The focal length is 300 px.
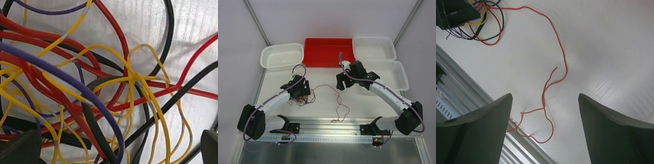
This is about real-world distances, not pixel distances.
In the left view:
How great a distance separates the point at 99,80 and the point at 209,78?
72 mm

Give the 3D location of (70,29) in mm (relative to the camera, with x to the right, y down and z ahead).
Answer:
(-22, -29, 170)

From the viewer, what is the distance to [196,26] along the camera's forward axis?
17.9cm

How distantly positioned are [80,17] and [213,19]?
80 mm

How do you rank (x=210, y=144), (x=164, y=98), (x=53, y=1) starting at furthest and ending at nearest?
(x=164, y=98) > (x=53, y=1) > (x=210, y=144)

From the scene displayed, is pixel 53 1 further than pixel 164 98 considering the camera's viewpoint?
No

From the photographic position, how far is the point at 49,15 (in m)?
0.169

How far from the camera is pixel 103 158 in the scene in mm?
184

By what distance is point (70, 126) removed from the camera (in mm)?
185

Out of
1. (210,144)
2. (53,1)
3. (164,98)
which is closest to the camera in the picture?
(210,144)

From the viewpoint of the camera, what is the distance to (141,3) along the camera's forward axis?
0.172 metres

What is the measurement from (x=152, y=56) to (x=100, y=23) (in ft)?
0.122

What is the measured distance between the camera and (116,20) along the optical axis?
17.3 centimetres

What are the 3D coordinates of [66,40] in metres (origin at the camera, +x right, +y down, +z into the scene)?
(-0.023, -0.023, 0.167)

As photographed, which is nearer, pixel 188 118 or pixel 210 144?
pixel 210 144

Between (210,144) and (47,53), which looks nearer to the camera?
(210,144)

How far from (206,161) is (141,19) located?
0.087 metres

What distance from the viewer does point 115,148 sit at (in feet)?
0.619

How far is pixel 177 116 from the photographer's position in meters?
0.193

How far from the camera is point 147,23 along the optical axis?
176mm

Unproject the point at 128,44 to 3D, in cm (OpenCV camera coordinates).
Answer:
(1.2, -2.2, 17.8)

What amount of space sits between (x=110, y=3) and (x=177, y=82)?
0.064 m
